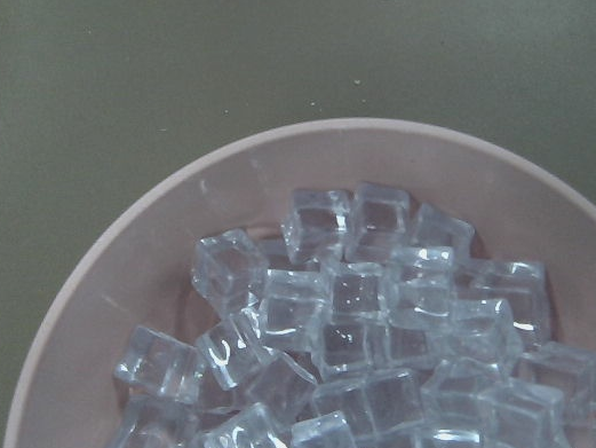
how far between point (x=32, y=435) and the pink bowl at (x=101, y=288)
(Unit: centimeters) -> 4.4 cm
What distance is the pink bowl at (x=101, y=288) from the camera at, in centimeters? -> 16.0 cm
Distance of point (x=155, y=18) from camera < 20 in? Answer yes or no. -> yes
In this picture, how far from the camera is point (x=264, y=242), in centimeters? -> 20.4 cm
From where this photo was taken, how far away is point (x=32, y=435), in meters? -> 0.148 m
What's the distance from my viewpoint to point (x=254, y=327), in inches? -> 7.7 in
